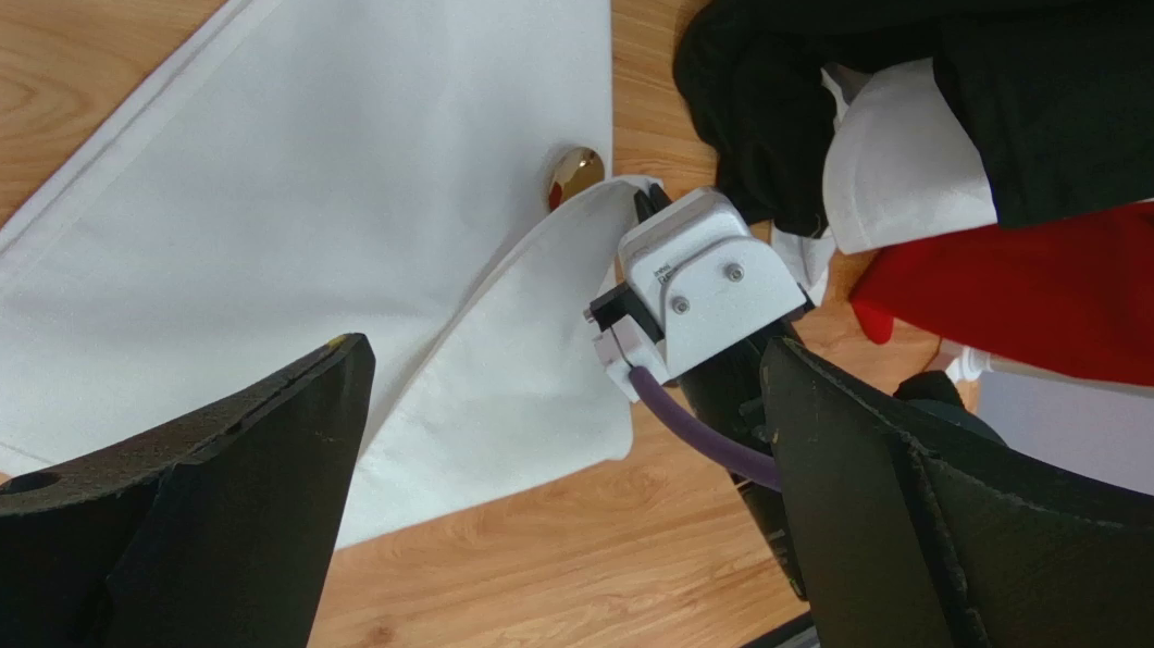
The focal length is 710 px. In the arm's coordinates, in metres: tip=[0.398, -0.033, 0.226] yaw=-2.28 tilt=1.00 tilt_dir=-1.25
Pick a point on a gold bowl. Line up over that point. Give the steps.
Gold bowl: at (572, 171)
Spot straight below the gripper: (274, 278)
Error right in the picture ~ 0.162 m
Error up in the picture ~ 0.054 m
Picture right, in the arm's axes = (cos(yaw), sin(yaw)) = (cos(-2.28), sin(-2.28)) = (-0.651, -0.759)
Picture up, in the arm's axes = (-sin(yaw), cos(yaw)) = (0.759, -0.651)
Move = error right * picture right + error up * picture up = 0.162 * (-0.651, -0.759) + 0.054 * (0.759, -0.651) = (-0.064, -0.158) m
Goal = tip + move = (0.398, -0.033) + (-0.064, -0.158) = (0.334, -0.191) m
Length of the move = sqrt((-0.064)**2 + (-0.158)**2) = 0.170 m
Lined up before moving (within 0.02 m)? 0.170 >= 0.02, so no
